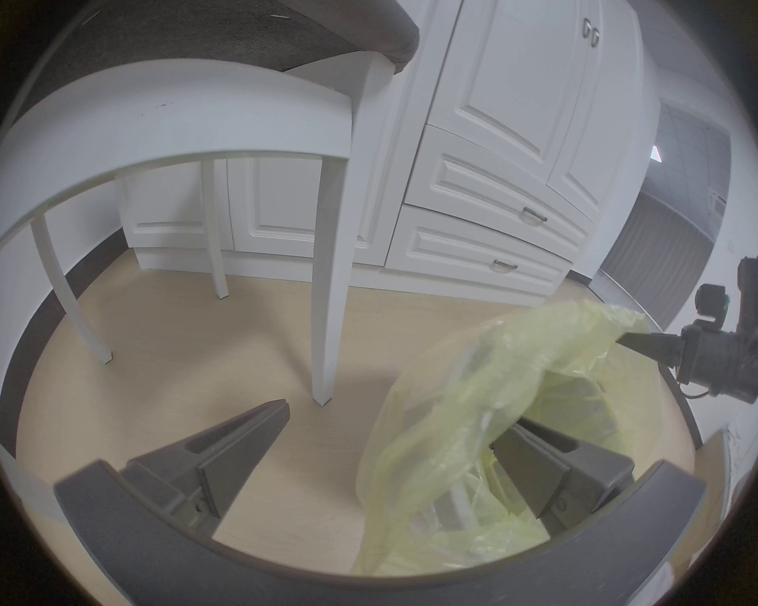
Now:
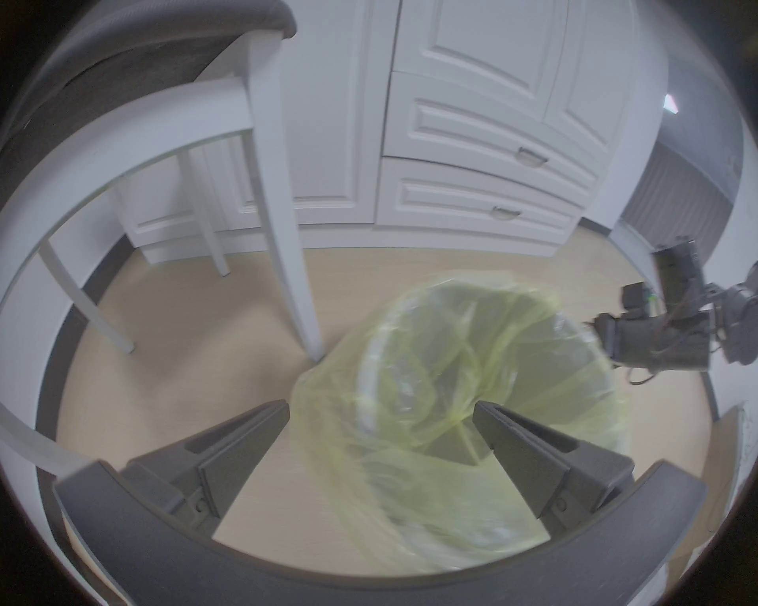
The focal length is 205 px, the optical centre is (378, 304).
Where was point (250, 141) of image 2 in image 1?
[340, 170]
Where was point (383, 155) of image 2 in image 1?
[404, 203]
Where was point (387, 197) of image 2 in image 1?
[400, 243]
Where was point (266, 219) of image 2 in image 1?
[326, 256]
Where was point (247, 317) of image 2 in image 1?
[246, 348]
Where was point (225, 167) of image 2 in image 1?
[246, 185]
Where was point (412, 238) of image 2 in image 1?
[416, 283]
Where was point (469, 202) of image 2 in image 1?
[473, 254]
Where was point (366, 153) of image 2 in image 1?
[389, 198]
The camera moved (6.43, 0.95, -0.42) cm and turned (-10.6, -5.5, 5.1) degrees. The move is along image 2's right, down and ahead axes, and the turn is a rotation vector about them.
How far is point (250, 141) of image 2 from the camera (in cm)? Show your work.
Same point in image 1: (340, 170)
Lens distortion: too large to triangulate
Depth ≈ 10.2 cm
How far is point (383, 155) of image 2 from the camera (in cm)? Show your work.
Same point in image 1: (404, 203)
Lens distortion: too large to triangulate
Depth ≈ 39.4 cm
